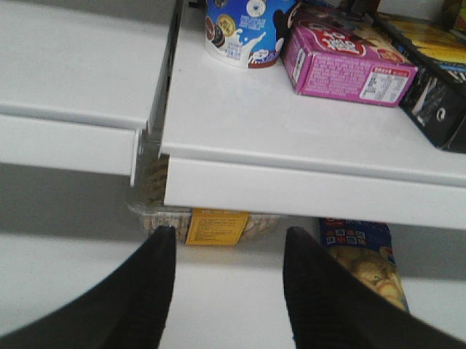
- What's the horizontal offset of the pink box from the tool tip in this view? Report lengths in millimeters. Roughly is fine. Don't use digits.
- Eighty-two millimetres to the right.
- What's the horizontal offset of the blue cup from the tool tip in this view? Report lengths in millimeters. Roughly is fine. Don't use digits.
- Ten millimetres to the right.
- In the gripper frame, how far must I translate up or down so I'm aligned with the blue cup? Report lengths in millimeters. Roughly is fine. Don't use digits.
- Sixty-eight millimetres up.
